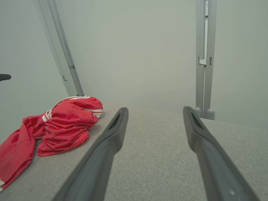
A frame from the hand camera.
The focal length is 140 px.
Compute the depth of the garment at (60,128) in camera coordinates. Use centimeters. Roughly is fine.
About 37 centimeters.
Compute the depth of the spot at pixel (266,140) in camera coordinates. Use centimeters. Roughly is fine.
About 27 centimeters.
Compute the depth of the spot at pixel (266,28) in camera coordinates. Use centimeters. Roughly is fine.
About 43 centimeters.
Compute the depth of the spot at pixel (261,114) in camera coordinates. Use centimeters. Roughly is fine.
About 54 centimeters.
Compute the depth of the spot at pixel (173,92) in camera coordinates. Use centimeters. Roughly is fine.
About 77 centimeters.
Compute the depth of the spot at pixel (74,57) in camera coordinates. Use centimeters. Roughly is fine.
About 119 centimeters.
